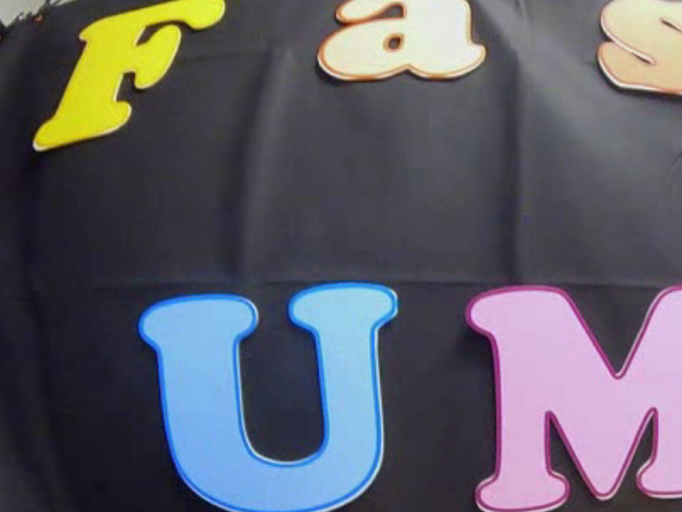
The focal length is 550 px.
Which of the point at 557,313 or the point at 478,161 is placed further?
the point at 478,161

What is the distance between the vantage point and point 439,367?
61.9cm

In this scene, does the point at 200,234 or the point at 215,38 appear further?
the point at 215,38

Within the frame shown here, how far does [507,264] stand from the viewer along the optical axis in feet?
2.081

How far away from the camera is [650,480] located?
20.31 inches

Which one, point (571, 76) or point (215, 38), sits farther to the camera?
point (215, 38)

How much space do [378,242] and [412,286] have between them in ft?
0.251

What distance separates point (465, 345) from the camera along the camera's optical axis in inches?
24.35

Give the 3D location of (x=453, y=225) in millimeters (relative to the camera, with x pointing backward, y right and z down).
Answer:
(-663, 136, -44)

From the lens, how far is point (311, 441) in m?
0.621

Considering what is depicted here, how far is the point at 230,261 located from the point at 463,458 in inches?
15.96

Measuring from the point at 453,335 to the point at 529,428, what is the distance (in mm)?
156

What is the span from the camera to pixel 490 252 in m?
0.643

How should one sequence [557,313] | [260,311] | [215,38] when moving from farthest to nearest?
[215,38] > [260,311] > [557,313]

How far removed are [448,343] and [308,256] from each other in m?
0.215

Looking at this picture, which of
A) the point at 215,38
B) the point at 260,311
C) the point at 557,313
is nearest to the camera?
the point at 557,313

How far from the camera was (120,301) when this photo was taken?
71.1 centimetres

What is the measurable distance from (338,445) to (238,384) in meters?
0.151

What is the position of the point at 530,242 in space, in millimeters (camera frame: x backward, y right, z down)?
(-636, 230, -23)

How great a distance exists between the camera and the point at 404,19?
779 millimetres

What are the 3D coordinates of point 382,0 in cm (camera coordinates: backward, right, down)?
(-79.8, 2.3, -47.3)

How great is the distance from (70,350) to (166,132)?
365 millimetres

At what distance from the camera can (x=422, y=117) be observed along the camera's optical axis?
0.715 metres
